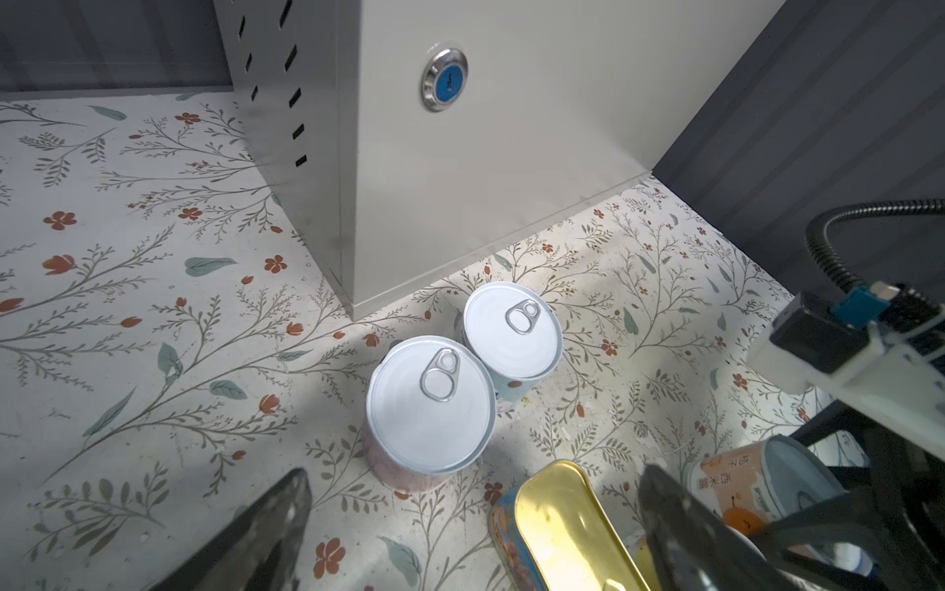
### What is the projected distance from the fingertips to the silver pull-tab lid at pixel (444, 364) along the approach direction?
10.4 cm

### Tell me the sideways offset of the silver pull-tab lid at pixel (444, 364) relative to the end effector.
1.5 cm to the left

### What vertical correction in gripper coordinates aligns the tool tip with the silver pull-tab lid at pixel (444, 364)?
3.9 cm down

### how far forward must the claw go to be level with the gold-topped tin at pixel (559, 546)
4.1 cm

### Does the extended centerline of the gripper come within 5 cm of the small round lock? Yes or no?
No

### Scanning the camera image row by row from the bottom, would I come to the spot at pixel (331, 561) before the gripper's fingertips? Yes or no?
Yes

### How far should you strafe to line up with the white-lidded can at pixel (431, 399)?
2.2 cm to the left

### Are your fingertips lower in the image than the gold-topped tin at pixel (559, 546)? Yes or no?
No

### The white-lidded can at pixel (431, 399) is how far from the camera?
19.0 cm

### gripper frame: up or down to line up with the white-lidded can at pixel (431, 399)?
Down

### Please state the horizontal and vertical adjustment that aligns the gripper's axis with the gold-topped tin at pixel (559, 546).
4.8 cm to the right, 10.5 cm down

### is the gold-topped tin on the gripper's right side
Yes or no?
Yes

